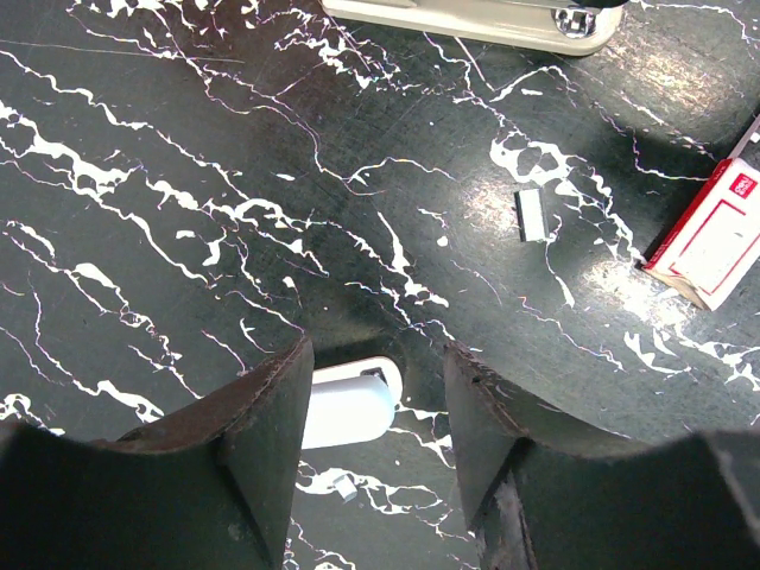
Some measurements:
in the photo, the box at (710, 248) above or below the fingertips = above
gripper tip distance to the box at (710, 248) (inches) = 7.6
